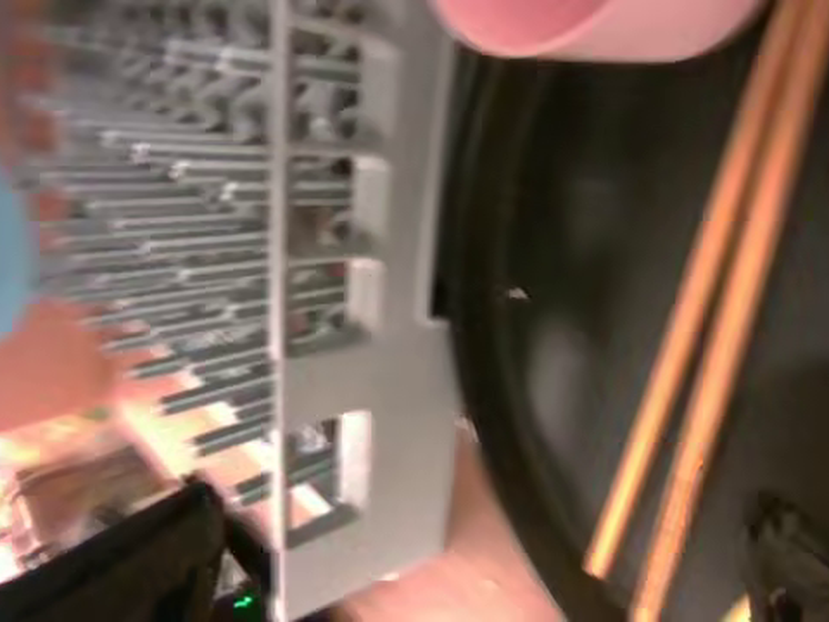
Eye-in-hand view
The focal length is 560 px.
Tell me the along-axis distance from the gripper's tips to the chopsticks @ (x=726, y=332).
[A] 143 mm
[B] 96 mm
[B] 96 mm

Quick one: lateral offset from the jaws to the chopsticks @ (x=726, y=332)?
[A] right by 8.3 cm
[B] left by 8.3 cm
[A] right by 8.3 cm

